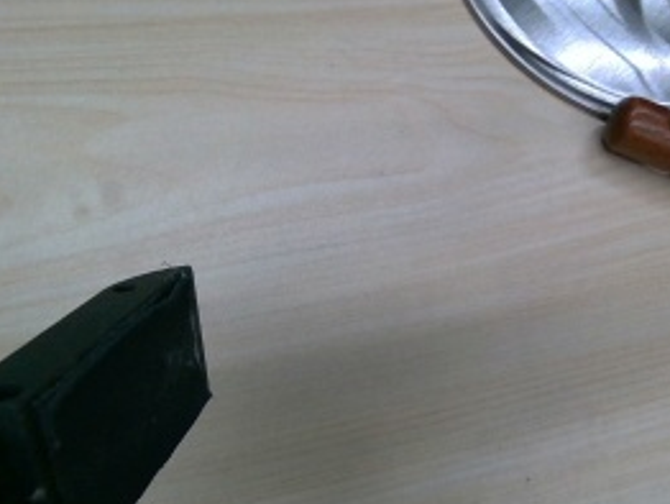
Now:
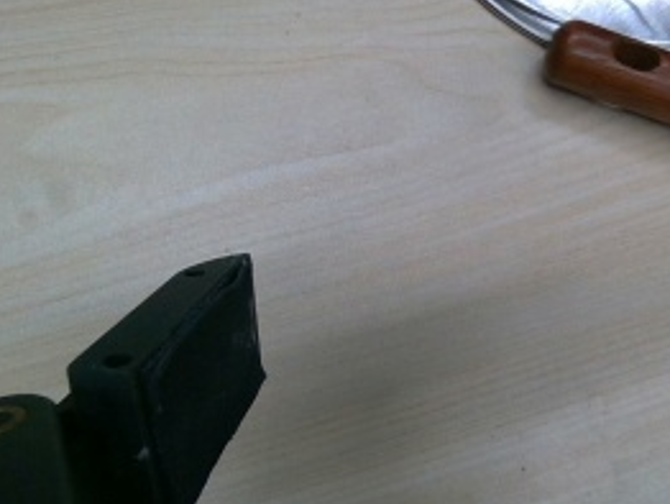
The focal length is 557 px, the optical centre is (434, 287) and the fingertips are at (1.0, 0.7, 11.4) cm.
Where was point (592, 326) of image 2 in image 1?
[596, 350]
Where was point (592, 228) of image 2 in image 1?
[597, 262]
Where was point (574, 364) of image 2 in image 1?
[577, 385]
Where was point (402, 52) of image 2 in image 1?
[434, 92]
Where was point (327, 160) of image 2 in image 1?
[362, 182]
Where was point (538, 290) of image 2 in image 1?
[548, 314]
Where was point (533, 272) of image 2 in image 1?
[544, 297]
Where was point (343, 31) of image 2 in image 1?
[383, 70]
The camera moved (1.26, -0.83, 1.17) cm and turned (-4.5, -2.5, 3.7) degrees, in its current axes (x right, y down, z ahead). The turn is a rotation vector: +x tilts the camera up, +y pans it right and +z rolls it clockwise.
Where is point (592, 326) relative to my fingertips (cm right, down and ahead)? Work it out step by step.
Match in image 1: (596, 350)
Lens distortion: small
Without the rotation = (596, 350) rotated by (4.5, 2.5, -3.7) degrees = (624, 295)
Disparity in x = 624 − 592 = 32 px
Pixels from centre = 624 − 434 = 190 px
Depth = (focal length × move right − pixels from centre × move ahead) ÷ disparity = (557 × 1.26 − 190 × 1.17) ÷ 32 = (701.82 − 222.3) ÷ 32 = 479.52 ÷ 32 = 15.0 cm
Right of the camera = (x − centre x) × depth ÷ focal length = (592 − 434) × 15.0 ÷ 557 = 4.3 cm
Down from the camera = (y − centre y) × depth ÷ focal length = (326 − 287) × 15.0 ÷ 557 = 1.1 cm
From the fingertips = (right, down, depth) − fingertips = (4.3, 1.1, 15.0) − (1.0, 0.7, 11.4) = (3.3, 0.4, 3.6) cm
Between the fingers? no
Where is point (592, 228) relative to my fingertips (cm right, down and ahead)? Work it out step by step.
Match in image 1: (597, 262)
Lens distortion: small
Without the rotation = (597, 262) rotated by (4.5, 2.5, -3.7) degrees = (622, 206)
Disparity in x = 622 − 592 = 30 px
Pixels from centre = 622 − 434 = 188 px
Depth = (focal length × move right − pixels from centre × move ahead) ÷ disparity = (557 × 1.26 − 188 × 1.17) ÷ 30 = (701.82 − 219.96) ÷ 30 = 481.86 ÷ 30 = 16.1 cm
Right of the camera = (x − centre x) × depth ÷ focal length = (592 − 434) × 16.1 ÷ 557 = 4.6 cm
Down from the camera = (y − centre y) × depth ÷ focal length = (228 − 287) × 16.1 ÷ 557 = -1.7 cm
From the fingertips = (right, down, depth) − fingertips = (4.6, -1.7, 16.1) − (1.0, 0.7, 11.4) = (3.6, -2.4, 4.7) cm
Between the fingers? no
